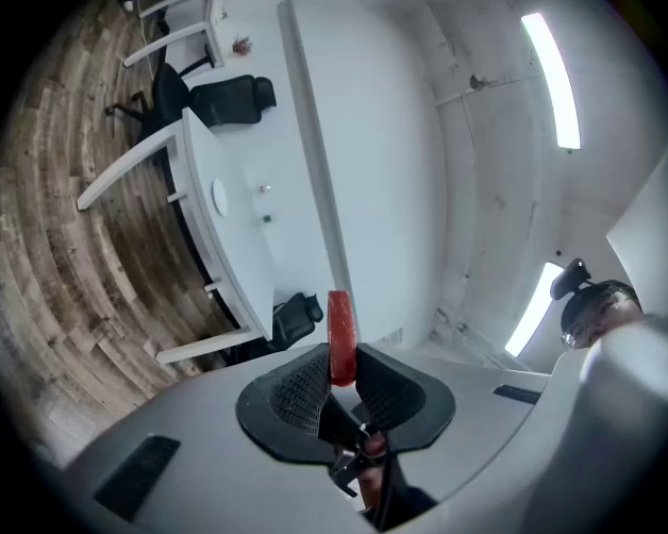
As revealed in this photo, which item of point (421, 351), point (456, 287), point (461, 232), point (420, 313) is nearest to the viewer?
point (461, 232)

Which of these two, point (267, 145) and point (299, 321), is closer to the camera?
point (267, 145)

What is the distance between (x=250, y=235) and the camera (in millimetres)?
931

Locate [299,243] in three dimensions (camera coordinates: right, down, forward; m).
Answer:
(-0.343, -0.238, 1.568)

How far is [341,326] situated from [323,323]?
204.9 centimetres

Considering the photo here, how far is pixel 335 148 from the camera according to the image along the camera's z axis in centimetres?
121.0

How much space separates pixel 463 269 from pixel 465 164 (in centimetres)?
138.6

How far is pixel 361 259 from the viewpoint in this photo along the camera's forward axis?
1686 mm

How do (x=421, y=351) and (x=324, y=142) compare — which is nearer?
(x=324, y=142)

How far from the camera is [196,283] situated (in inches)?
47.65

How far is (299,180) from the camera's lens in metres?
1.356

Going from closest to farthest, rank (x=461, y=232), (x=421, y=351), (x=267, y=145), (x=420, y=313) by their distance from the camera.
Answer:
(x=267, y=145)
(x=461, y=232)
(x=420, y=313)
(x=421, y=351)

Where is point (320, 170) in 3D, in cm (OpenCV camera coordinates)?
(-12.9, -91.0, 138.2)

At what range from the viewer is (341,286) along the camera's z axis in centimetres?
191.3

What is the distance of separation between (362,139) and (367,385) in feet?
5.640

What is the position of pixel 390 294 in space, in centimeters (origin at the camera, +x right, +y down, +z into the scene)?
(74.8, 35.9, 202.8)

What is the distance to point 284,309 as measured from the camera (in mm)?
1470

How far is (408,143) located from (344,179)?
0.894 m

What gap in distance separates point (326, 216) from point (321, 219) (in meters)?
0.054

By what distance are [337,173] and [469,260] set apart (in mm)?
1922

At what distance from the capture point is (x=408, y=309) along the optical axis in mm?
2291

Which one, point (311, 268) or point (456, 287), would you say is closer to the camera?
point (311, 268)

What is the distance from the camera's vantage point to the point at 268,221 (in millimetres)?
1359
